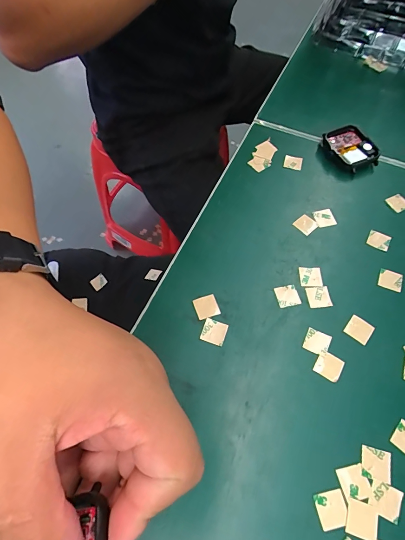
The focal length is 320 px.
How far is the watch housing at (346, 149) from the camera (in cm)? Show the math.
Edge pixels: (335, 129), (376, 166)
Actual size ≈ 4.9 cm
Apparent size = sqrt((376 - 335)^2 + (166 - 129)^2) = 55 px
Depth = focal length * actual size / apparent size = 320 * 4.9 / 55 = 28.5 cm
